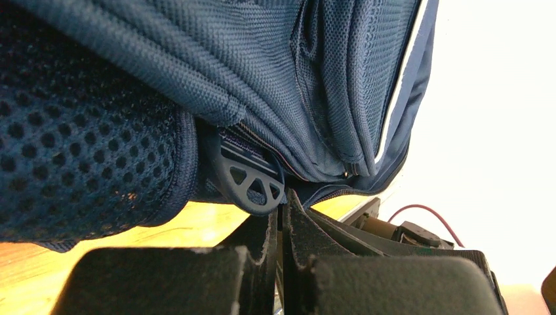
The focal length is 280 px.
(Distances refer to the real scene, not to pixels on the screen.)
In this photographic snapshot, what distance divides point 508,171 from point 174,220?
0.68 meters

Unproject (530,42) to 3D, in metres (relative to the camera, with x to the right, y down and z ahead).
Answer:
(0.472, -0.224, 0.535)

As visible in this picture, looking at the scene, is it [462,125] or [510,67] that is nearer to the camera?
[510,67]

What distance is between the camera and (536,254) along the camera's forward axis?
587 millimetres

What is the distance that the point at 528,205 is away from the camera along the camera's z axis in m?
0.58

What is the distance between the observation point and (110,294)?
1.21 inches

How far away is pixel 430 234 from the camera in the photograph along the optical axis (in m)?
0.42

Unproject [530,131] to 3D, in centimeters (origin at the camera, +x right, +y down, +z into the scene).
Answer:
(49.3, -5.7, 55.9)

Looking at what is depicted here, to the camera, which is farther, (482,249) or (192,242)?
(482,249)

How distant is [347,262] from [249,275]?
0.043ft

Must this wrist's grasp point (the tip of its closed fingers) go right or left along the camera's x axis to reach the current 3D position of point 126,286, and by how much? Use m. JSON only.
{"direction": "left", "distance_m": 0.016}

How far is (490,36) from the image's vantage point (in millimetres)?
568

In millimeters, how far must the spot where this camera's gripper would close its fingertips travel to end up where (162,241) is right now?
89

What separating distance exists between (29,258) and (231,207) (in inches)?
4.90

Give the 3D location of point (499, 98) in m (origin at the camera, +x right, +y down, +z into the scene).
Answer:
(0.445, -0.128, 0.577)

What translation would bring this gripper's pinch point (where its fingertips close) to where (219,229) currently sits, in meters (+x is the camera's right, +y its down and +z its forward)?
(-0.048, 0.037, 0.072)

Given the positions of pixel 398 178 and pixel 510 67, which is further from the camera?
pixel 398 178

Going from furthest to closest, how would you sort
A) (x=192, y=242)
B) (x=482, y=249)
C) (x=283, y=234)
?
(x=482, y=249)
(x=192, y=242)
(x=283, y=234)

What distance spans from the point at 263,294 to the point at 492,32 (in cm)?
72.3

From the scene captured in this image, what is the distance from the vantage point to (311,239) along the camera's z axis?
0.270ft

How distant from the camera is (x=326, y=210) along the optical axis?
38.2 cm

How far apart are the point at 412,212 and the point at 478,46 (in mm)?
403

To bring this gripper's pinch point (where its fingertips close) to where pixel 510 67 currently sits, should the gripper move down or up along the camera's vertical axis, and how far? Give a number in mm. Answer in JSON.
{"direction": "up", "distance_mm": 202}

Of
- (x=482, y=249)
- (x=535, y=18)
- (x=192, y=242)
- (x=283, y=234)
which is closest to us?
(x=283, y=234)

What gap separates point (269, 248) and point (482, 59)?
0.70 meters

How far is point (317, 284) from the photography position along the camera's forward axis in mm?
33

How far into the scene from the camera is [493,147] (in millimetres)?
598
